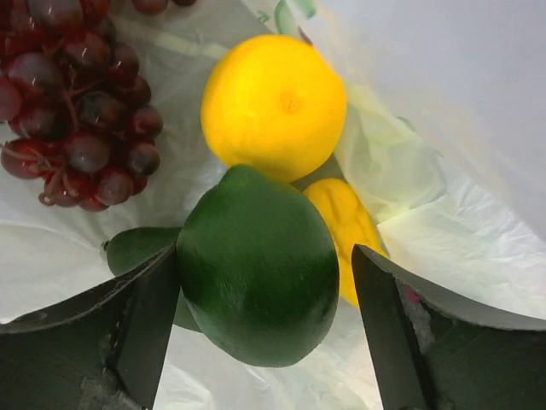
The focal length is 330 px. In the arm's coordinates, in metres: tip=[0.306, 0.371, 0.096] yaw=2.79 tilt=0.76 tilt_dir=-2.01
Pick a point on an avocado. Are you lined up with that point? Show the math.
Avocado: pixel (256, 282)
Where the gripper would land, going straight down: (267, 252)
Gap right in the picture ≈ -0.006 m
Gap up in the picture ≈ -0.001 m
Picture right, in the arm's axes = (cos(yaw), sin(yaw)) = (cos(2.79), sin(2.79)) = (-0.939, 0.344)
Picture up, in the arm's axes = (-sin(yaw), cos(yaw)) = (-0.344, -0.939)
Move = gap right × picture right + gap up × picture up = -0.006 × (-0.939, 0.344) + (-0.001) × (-0.344, -0.939) = (0.006, -0.001) m
Goal = tip + move = (0.306, 0.371) + (0.006, -0.001) = (0.312, 0.370) m
Distance to move = √(0.006² + (-0.001)²) = 0.006 m
Lined up (within 0.02 m)? 0.006 < 0.02, so yes
